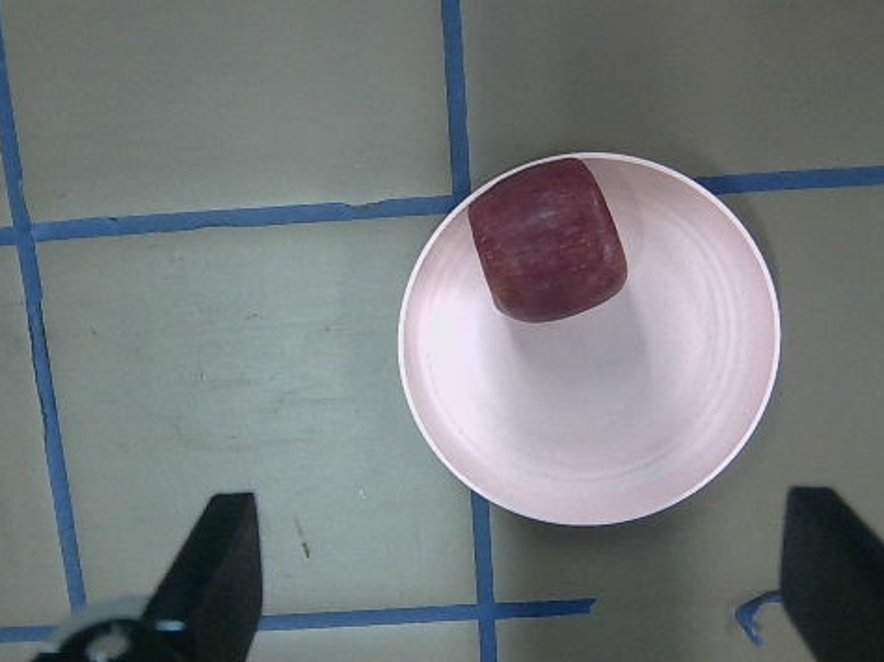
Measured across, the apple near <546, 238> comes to 6.2 centimetres.
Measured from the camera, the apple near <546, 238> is 38.7 centimetres away.
